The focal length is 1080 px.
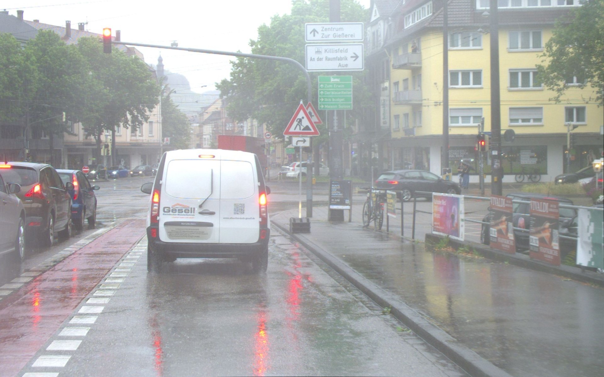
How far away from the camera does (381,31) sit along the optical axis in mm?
32194

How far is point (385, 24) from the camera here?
32.2 metres

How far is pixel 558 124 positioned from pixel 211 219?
6525 centimetres

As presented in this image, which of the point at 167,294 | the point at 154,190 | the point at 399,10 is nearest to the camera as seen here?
the point at 167,294

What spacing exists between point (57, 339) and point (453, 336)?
140 inches

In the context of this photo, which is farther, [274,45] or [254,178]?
[274,45]

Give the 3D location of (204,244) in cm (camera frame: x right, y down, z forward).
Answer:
(-131, 81, 1477)

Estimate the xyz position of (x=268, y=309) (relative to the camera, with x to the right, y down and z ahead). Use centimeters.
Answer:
(-44, 172, 1495)

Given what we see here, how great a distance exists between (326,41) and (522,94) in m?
47.4

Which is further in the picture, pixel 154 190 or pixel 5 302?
pixel 154 190

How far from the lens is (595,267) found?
13.2m

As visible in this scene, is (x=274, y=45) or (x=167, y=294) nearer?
(x=167, y=294)

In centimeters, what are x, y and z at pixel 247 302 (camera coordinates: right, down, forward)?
(-72, 160, 1476)

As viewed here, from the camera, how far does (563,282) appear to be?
13.6 m

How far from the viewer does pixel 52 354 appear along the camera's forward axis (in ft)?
28.8

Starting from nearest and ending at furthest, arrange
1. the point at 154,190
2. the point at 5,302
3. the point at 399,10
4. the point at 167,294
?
the point at 5,302
the point at 167,294
the point at 154,190
the point at 399,10

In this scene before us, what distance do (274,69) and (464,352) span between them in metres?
24.4

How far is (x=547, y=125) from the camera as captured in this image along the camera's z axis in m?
77.1

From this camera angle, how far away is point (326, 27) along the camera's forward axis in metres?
32.3

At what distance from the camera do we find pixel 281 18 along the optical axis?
32.2 metres

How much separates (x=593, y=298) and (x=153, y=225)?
19.4 feet

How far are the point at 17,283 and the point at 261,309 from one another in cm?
333

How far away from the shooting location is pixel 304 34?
32331mm
